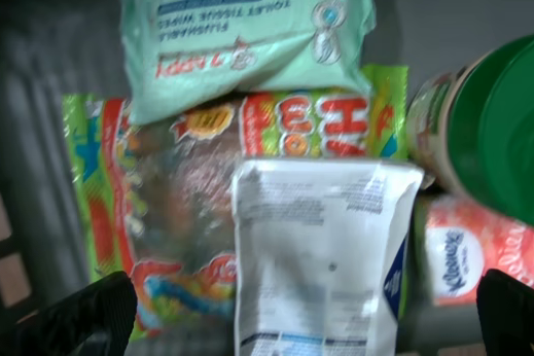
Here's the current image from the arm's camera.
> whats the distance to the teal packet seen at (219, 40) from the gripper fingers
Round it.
0.11 m
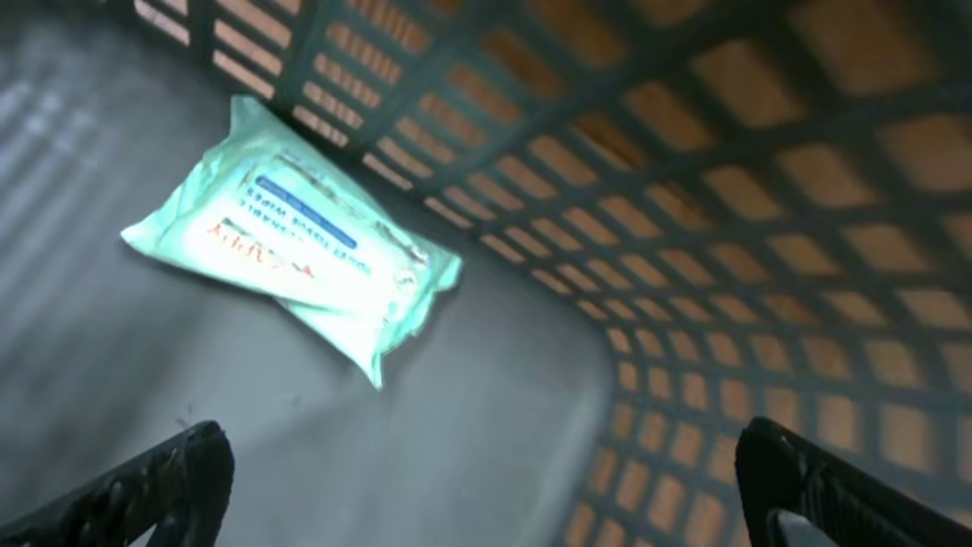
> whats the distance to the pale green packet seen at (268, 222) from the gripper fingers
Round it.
0.15 m
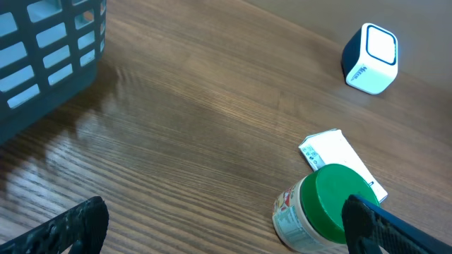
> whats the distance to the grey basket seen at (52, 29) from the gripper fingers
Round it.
0.19 m
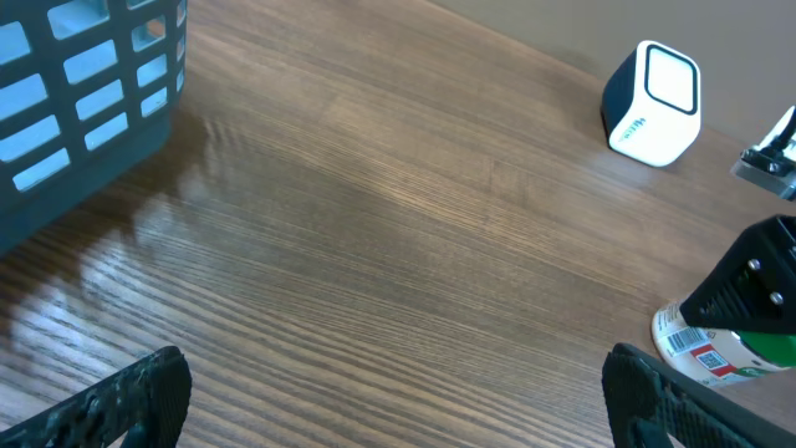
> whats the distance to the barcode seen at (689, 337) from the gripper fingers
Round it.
0.30 m
